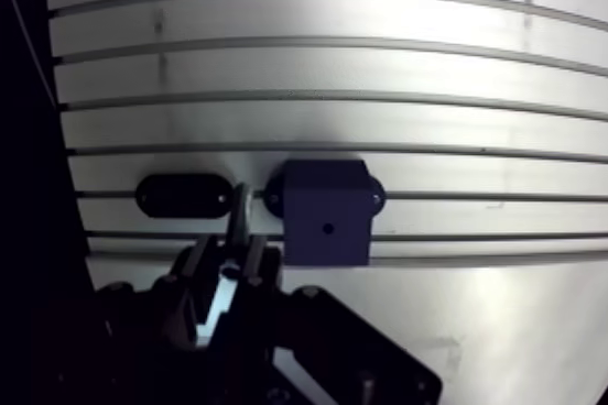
- true width of the block at <326, 211>: 7 centimetres
